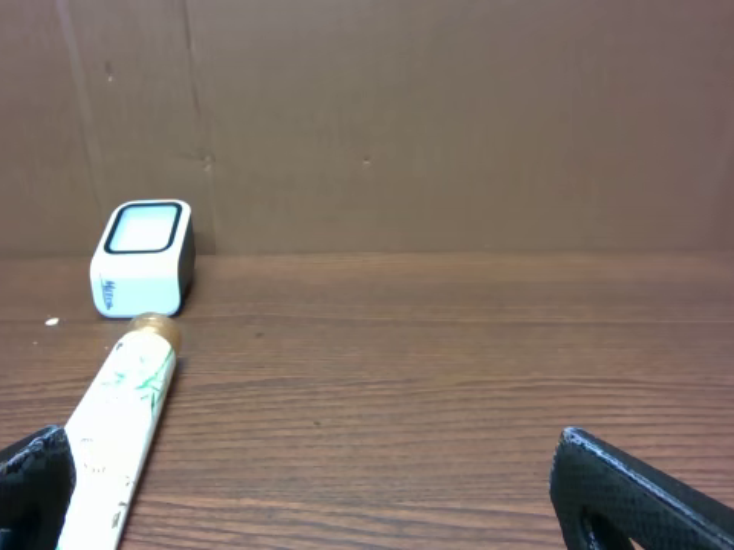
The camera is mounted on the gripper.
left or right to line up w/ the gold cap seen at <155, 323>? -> left
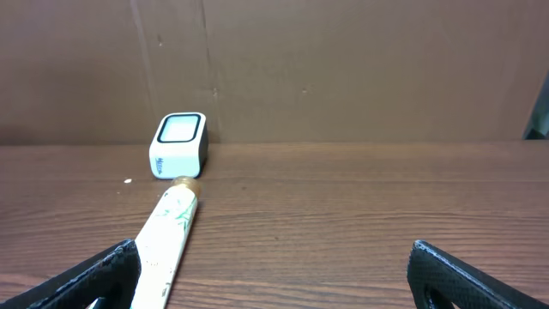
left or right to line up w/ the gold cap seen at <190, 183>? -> left
